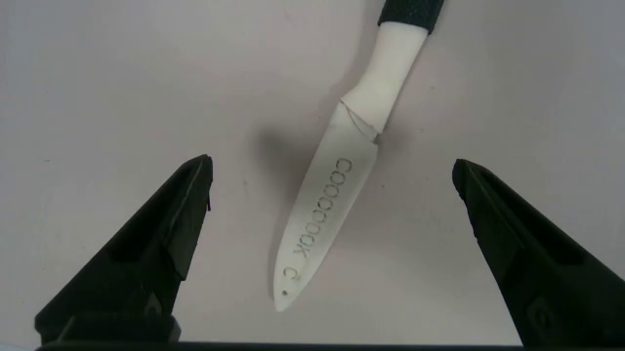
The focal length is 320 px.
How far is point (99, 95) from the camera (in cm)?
16.8
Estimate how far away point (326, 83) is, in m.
0.160
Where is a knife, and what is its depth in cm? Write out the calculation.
Position in the image: (344, 160)
Edges: (322, 138), (374, 161)
Size in the image = sqrt((374 - 322)^2 + (161 - 138)^2) = 57 px
Actual size: about 2.8 cm
Distance from the camera = focal length * actual size / size in the image = 320 * 2.8 / 57 = 15.7 cm
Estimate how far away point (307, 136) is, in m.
0.165
